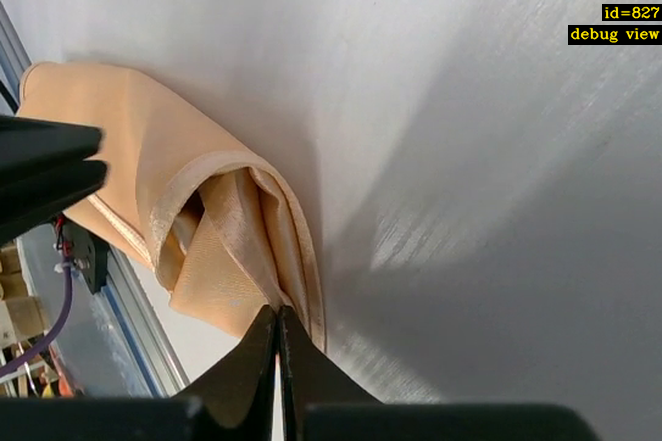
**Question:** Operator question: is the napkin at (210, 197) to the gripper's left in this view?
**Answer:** Yes.

